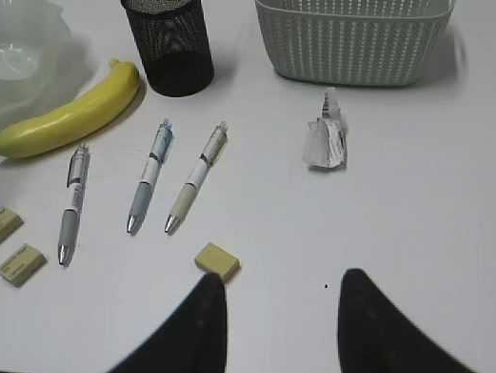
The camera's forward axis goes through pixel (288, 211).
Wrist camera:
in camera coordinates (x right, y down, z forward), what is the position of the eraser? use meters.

-0.058, 0.041, 0.380

